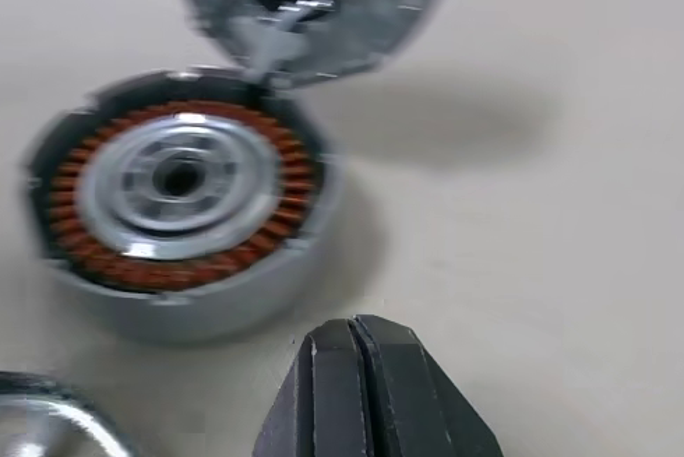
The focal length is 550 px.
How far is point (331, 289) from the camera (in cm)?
15.8
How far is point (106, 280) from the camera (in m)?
0.142
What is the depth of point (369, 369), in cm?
7.7
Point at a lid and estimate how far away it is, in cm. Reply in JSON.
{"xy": [305, 11], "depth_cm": 16.1}
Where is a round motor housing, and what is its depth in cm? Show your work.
Position in the image: (184, 196)
Opposite edges: (40, 247), (332, 161)
Span in the image = sqrt((332 - 40)^2 + (247 - 161)^2) = 304 px
True span ≈ 8.4 cm
Distance = focal length * true span / span in the image = 550 * 8.4 / 304 = 15.2 cm
